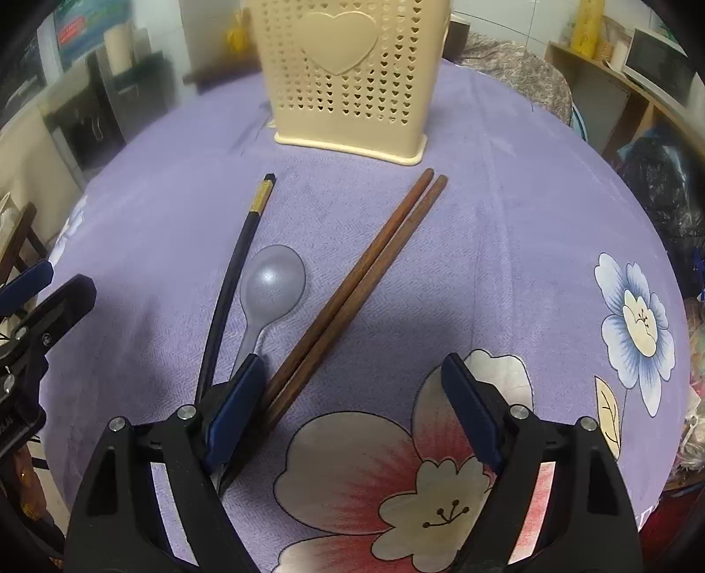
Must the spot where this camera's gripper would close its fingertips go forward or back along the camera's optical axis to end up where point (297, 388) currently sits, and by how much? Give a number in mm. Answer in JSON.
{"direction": "back", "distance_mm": 18}

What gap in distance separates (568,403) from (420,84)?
21.2cm

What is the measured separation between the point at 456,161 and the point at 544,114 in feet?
1.00

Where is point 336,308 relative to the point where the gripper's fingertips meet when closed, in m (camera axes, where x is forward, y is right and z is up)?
(0.002, -0.009, 0.025)

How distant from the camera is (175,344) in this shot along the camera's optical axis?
0.398ft

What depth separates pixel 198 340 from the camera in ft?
0.40

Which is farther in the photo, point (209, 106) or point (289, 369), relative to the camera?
point (209, 106)

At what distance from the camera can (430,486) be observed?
0.09 m

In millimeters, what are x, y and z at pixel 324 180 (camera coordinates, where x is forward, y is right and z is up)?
(183, -20, 75)

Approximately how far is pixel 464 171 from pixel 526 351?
5.80 inches

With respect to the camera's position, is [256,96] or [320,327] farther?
[256,96]

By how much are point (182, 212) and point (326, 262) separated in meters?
0.12

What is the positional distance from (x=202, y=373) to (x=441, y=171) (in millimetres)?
211

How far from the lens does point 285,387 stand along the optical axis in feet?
0.37

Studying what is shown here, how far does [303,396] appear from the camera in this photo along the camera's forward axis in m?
0.11

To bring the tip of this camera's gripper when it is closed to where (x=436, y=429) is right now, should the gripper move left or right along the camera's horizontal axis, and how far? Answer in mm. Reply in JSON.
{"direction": "right", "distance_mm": 36}

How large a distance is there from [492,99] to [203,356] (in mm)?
458

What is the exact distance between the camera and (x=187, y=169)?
0.645 ft

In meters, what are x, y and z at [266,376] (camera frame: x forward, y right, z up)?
(0.115, -0.040, -0.042)

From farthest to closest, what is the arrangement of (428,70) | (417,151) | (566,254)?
(417,151), (566,254), (428,70)

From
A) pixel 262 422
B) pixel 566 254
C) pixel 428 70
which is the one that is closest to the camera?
pixel 262 422

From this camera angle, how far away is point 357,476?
0.09 metres

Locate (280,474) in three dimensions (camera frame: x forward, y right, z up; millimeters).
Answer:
(93, -31, -82)

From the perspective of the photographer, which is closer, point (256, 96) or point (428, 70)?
point (428, 70)

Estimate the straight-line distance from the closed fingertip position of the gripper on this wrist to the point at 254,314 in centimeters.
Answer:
5.5

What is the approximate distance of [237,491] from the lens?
8.7 cm

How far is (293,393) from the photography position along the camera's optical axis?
4.34 inches
